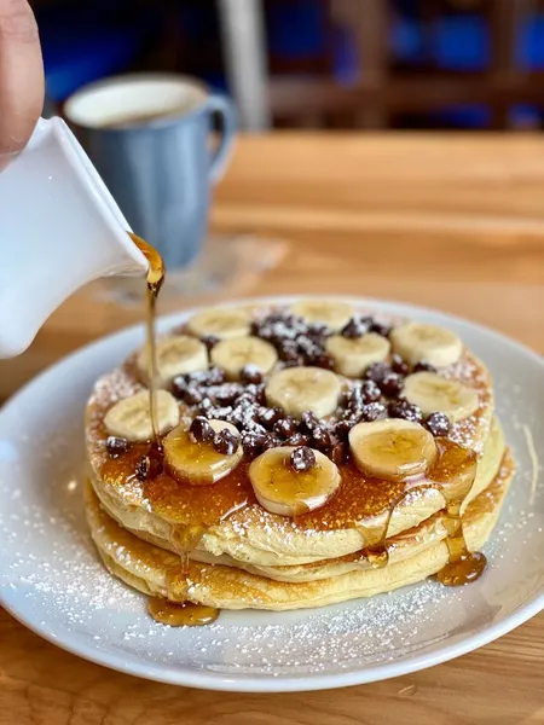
To grasp the gray coffee mug at <156, 154>, the gripper must open about 0.078 metres.
From the image, the width of the pancake stack at <296, 459> is estimated at 0.160 metres.
In camera coordinates, the banana slice at <293, 482> has a depth of 0.499 metres.
